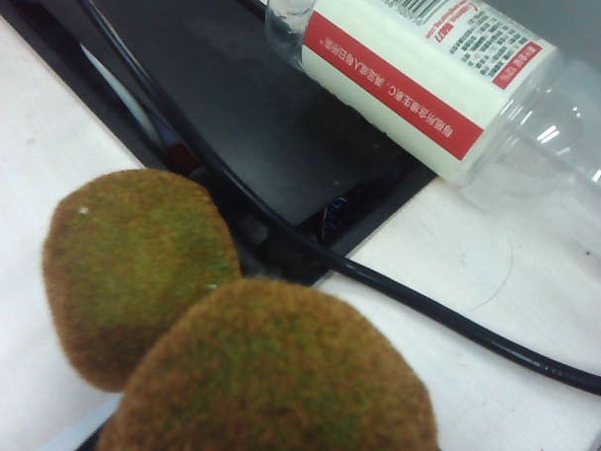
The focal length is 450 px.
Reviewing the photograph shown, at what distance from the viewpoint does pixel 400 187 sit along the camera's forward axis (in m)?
0.20

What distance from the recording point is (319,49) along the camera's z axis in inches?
7.34

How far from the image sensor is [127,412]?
0.07 m

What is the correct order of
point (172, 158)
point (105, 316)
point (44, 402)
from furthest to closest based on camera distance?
point (172, 158) → point (44, 402) → point (105, 316)

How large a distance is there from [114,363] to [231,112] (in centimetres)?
12.4

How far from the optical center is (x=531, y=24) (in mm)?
188

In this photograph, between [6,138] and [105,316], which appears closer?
[105,316]

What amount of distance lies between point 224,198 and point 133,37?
0.362ft

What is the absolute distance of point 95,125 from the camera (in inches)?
8.59

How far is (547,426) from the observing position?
6.24 inches

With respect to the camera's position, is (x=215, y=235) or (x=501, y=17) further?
(x=501, y=17)

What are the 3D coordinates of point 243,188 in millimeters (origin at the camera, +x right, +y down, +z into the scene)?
(-21, -14, 168)

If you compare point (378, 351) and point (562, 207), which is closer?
point (378, 351)

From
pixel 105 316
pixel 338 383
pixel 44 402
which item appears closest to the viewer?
pixel 338 383

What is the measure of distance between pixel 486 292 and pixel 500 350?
0.03 meters

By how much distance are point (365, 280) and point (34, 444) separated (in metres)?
0.13

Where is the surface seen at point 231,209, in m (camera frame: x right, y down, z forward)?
(-0.029, -0.007, 0.186)

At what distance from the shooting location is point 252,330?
0.228 feet

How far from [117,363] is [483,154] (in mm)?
142

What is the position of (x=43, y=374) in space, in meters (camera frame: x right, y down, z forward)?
(-0.091, 0.053, 0.161)

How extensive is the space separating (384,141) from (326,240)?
5.9 cm

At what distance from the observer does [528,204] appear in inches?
7.45

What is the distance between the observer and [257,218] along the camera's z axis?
179mm
